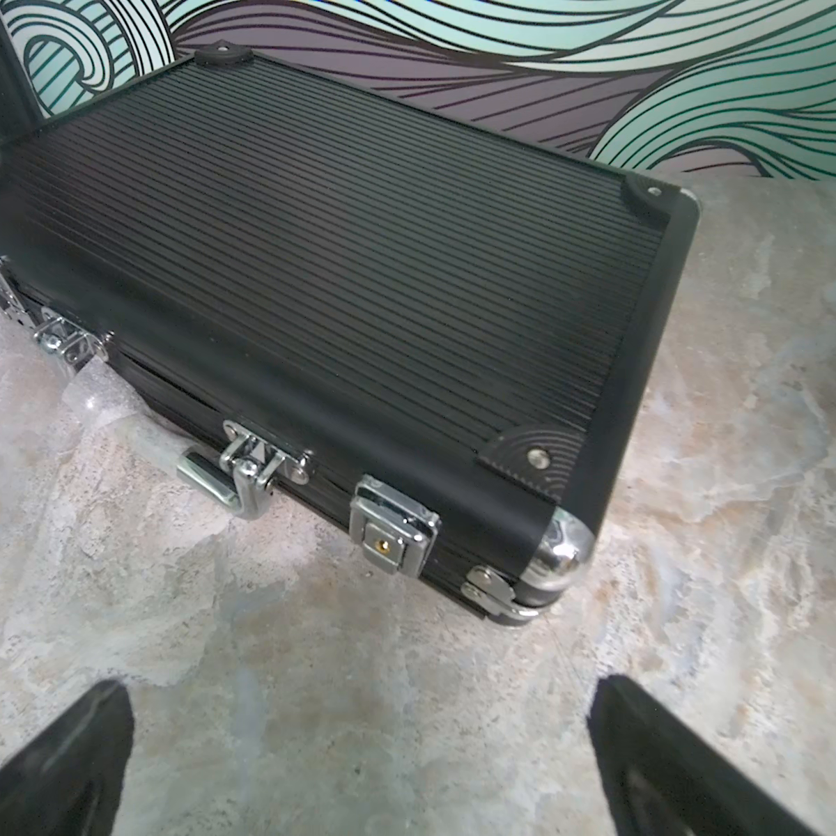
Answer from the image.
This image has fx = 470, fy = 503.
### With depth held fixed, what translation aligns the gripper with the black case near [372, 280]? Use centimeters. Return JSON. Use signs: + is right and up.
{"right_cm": 0.4, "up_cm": 5.5}

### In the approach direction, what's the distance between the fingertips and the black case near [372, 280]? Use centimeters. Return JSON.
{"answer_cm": 11.7}

